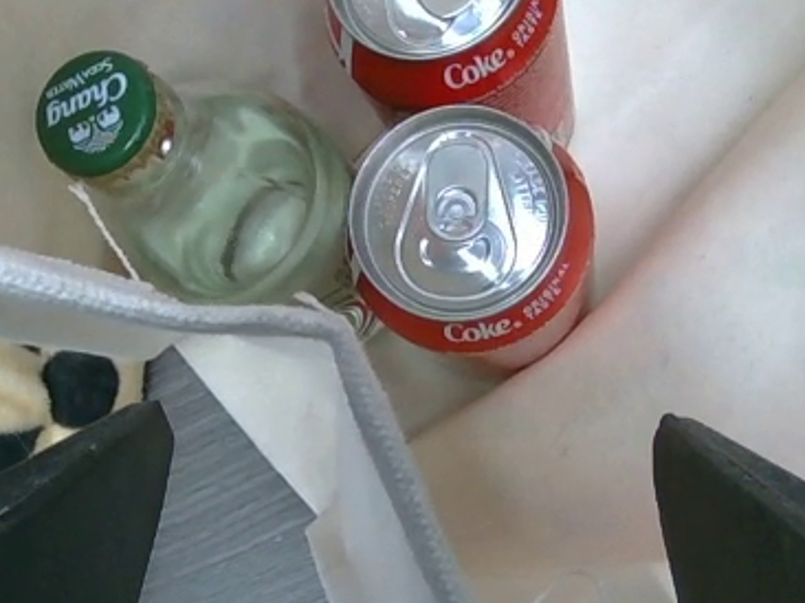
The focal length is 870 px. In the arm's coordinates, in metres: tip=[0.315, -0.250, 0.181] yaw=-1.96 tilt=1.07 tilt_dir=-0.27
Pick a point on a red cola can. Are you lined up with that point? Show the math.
Red cola can: at (445, 7)
Spot straight below the gripper: (492, 452)
Gap right in the image ≈ -0.003 m
Gap up in the image ≈ 0.108 m
Image right, in the arm's axes = (cos(yaw), sin(yaw)) = (cos(-1.96), sin(-1.96)) = (-0.379, -0.925)
Image up, in the arm's axes = (-sin(yaw), cos(yaw)) = (0.925, -0.379)
Move = gap right * image right + gap up * image up = -0.003 * (-0.379, -0.925) + 0.108 * (0.925, -0.379) = (0.101, -0.038) m
Target = tip + move = (0.315, -0.250) + (0.101, -0.038) = (0.416, -0.288) m
Length of the move = sqrt(0.101^2 + (-0.038)^2) = 0.108 m
Lined up (within 0.02 m)? 0.108 >= 0.02, so no
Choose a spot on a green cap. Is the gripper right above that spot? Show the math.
Green cap: at (97, 106)
Spot straight below the gripper: (492, 452)
Gap right in the image ≈ -0.064 m
Gap up in the image ≈ 0.064 m
Image right, in the arm's axes = (cos(yaw), sin(yaw)) = (cos(-1.96), sin(-1.96)) = (-0.379, -0.925)
Image up, in the arm's axes = (-sin(yaw), cos(yaw)) = (0.925, -0.379)
Move = gap right * image right + gap up * image up = -0.064 * (-0.379, -0.925) + 0.064 * (0.925, -0.379) = (0.083, 0.035) m
Target = tip + move = (0.315, -0.250) + (0.083, 0.035) = (0.398, -0.215) m
Length of the move = sqrt(0.083^2 + 0.035^2) = 0.090 m
Lined up (within 0.02 m)? 0.090 >= 0.02, so no
